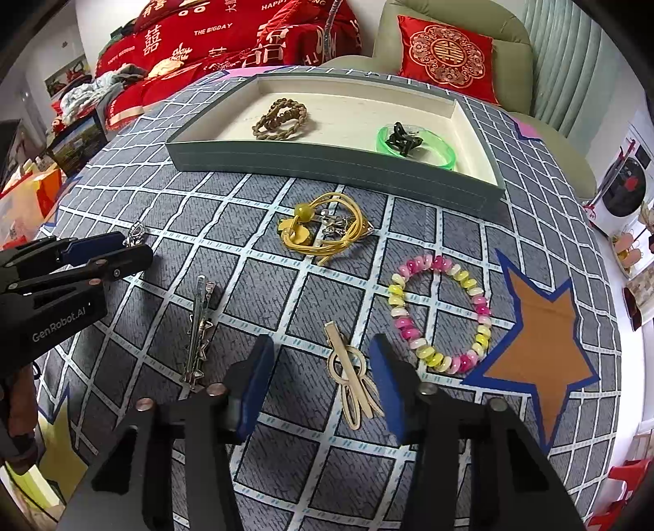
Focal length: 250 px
**Question:** What's the camera depth reading for the surface at <210, 266>? Answer in a sentence.
**Answer:** The depth is 150 millimetres.

**Question:** What depth does the camera see the cream hairpin at? Answer in a sentence.
**Answer:** It's 117 millimetres away.

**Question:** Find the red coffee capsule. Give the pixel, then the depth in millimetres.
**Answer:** I can't answer that: there isn't a red coffee capsule in the photo.

